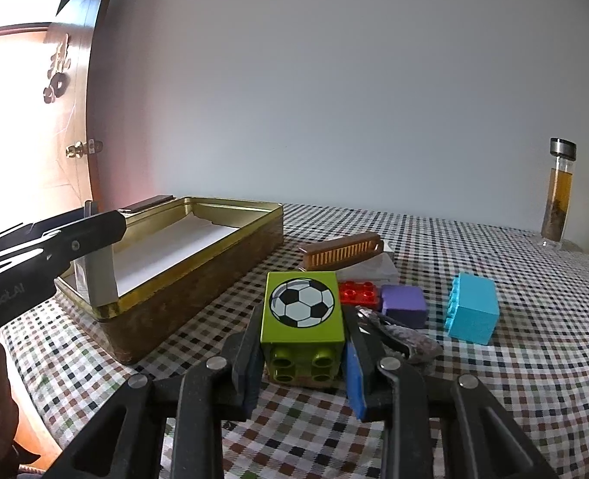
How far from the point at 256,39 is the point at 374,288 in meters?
0.626

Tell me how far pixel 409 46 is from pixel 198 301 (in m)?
0.584

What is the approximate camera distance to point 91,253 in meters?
0.120

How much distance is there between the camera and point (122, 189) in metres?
0.851

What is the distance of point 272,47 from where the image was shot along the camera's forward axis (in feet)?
1.657

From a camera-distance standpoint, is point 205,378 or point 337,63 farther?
point 337,63

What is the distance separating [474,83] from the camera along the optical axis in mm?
378

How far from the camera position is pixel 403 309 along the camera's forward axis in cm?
19.0

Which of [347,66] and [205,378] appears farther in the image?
[347,66]

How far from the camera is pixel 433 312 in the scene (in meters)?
0.211

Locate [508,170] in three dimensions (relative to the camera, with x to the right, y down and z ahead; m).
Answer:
(0.447, -0.146, 0.407)

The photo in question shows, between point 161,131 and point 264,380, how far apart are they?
0.796 metres

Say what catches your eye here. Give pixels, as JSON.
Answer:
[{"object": "checkered tabletop", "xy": [536, 379]}]

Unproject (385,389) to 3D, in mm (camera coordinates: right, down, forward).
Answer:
(27, 45, 68)

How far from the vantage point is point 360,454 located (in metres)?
0.099

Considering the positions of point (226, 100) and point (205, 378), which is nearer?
point (205, 378)

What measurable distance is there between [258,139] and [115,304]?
1.762 feet

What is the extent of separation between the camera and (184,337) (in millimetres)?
188
